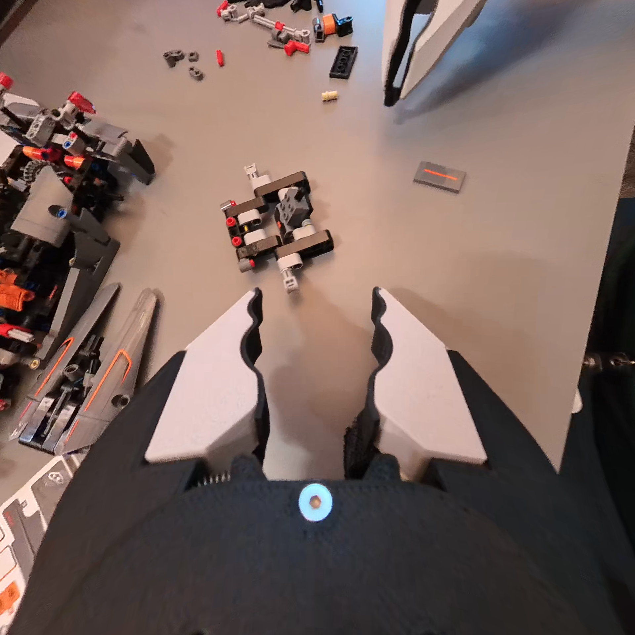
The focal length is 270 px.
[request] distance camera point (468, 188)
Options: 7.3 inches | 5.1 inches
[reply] 7.3 inches
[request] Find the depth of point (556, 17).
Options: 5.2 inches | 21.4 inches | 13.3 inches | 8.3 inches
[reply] 8.3 inches
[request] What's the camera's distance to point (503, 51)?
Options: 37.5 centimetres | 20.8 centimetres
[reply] 20.8 centimetres
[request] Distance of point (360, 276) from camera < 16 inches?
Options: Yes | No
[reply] Yes
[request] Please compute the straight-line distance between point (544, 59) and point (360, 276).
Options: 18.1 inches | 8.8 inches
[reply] 8.8 inches
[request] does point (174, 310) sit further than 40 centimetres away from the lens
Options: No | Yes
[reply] No
